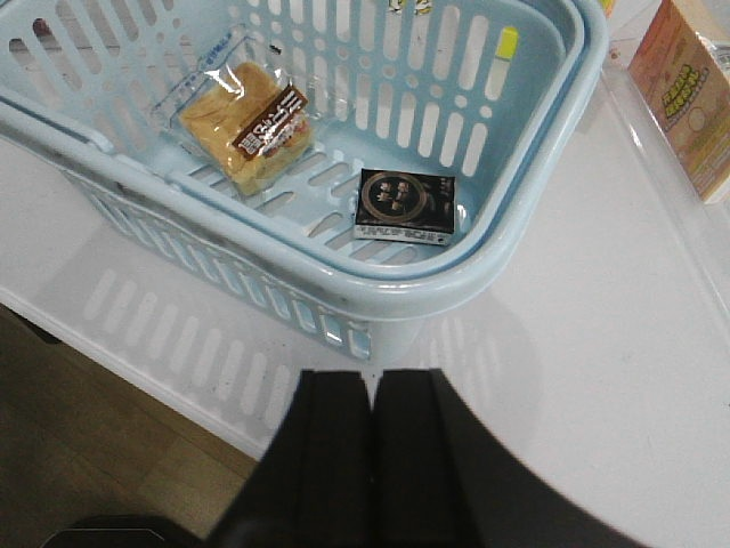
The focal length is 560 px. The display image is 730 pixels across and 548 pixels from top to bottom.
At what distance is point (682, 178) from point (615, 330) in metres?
0.16

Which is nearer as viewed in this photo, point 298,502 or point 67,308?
point 298,502

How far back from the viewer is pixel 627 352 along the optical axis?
1.305 feet

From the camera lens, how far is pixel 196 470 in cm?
113.2

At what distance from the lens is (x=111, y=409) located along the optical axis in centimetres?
119.1

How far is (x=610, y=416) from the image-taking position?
37.5cm

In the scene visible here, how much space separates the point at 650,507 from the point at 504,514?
344 mm

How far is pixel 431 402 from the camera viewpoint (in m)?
0.10

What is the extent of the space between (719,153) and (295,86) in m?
0.33

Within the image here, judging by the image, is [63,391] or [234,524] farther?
[63,391]

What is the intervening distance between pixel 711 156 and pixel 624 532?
11.11 inches

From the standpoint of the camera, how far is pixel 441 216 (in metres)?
0.42

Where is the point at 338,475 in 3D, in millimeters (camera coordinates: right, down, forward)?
(-3, 30, 80)

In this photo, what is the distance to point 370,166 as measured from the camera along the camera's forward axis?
473 mm

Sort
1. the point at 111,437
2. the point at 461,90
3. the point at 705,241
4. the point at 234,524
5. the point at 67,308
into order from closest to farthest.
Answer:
the point at 234,524, the point at 461,90, the point at 67,308, the point at 705,241, the point at 111,437

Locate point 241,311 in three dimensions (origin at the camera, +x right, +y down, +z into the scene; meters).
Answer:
(-0.088, 0.037, 0.413)

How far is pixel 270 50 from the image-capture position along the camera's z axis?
437 mm

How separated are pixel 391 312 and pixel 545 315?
0.752 ft

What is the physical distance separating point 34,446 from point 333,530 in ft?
4.33

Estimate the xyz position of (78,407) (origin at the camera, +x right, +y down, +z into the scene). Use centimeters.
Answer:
(-59.7, 30.8, 119.4)

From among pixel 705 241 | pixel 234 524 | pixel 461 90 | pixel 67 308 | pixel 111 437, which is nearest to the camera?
pixel 234 524

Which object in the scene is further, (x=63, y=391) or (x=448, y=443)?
(x=63, y=391)

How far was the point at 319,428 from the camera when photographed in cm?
9.2
